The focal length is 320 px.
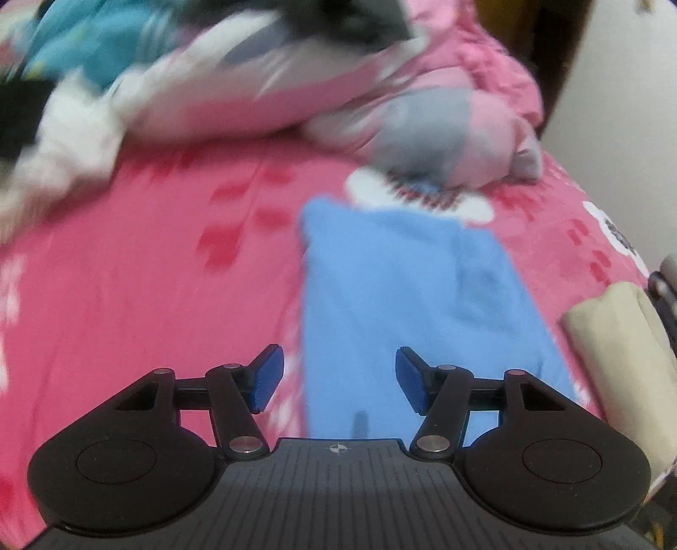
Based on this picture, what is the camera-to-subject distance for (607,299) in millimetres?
273

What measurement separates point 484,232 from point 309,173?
9.94 inches

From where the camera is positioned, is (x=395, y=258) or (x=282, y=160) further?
(x=282, y=160)

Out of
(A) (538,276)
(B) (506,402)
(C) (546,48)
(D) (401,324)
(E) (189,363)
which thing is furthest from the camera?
(C) (546,48)

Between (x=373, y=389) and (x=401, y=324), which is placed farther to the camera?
(x=401, y=324)

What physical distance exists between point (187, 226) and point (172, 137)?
186 mm

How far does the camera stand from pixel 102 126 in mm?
318

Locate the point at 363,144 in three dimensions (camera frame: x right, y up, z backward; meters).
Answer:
(0.034, 0.196, -0.437)

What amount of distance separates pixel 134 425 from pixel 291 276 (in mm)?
242

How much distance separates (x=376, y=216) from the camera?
379 mm

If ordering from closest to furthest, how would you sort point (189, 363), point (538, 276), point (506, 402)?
1. point (506, 402)
2. point (189, 363)
3. point (538, 276)

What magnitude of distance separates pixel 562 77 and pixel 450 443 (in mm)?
2251

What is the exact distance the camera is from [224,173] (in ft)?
1.33

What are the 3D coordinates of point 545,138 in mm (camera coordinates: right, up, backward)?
(1323, 908, -1593)

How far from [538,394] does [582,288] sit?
416mm

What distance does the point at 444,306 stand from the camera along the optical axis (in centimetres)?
29.1

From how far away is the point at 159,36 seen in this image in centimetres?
36.4

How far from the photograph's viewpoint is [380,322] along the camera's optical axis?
268 mm

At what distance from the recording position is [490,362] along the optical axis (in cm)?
25.0

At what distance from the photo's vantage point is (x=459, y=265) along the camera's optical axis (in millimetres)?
334

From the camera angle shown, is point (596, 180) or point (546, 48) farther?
point (546, 48)

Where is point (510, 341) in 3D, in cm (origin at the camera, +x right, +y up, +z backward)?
(16.2, -5.9, -26.9)

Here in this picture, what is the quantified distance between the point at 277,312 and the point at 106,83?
51.4cm
